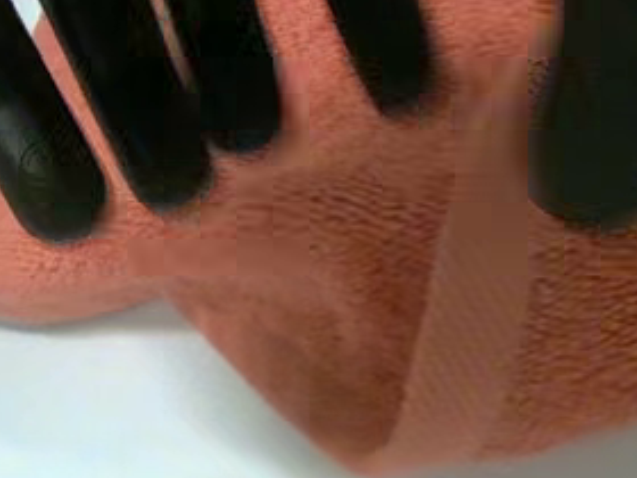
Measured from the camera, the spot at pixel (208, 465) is 20.8 centimeters away.
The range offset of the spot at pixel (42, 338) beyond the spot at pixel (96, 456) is 4.6 centimeters.
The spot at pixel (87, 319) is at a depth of 27.0 centimeters.
